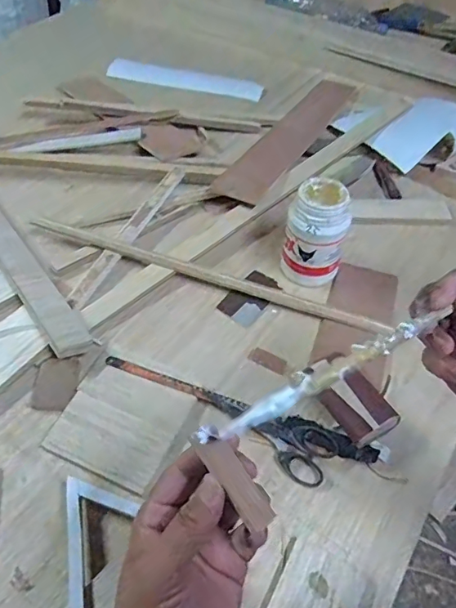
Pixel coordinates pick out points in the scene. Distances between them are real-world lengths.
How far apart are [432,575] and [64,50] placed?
149.0 centimetres

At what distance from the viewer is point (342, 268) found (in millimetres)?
663

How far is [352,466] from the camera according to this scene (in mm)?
494

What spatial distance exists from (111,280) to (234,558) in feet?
1.363

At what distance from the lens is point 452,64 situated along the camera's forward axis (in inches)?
35.89

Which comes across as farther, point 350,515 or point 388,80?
point 388,80

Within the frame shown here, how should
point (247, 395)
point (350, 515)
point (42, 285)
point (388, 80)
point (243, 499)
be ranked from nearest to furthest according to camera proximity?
1. point (243, 499)
2. point (350, 515)
3. point (247, 395)
4. point (42, 285)
5. point (388, 80)

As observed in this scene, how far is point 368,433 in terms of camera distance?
48.7 cm

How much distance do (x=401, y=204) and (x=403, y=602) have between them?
0.928 m

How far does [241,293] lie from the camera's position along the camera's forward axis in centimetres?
63.2

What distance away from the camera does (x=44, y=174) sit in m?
0.777

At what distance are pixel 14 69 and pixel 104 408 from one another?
2.622 feet

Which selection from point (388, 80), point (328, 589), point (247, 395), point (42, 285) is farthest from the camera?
point (388, 80)

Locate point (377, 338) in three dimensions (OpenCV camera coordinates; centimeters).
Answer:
(8.9, 2.1, 28.1)

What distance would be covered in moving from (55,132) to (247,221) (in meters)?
0.397

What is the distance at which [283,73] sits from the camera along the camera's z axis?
1.020 metres

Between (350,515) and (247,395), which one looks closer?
(350,515)

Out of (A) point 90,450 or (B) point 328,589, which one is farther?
(A) point 90,450

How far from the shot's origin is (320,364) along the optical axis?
548mm

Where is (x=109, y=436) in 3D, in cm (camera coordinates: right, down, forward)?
(-12.5, 14.1, 50.4)

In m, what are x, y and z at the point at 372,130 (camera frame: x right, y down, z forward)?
(0.247, -0.297, 0.813)

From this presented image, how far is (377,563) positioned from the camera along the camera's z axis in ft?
1.452

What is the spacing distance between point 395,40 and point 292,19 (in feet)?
0.771
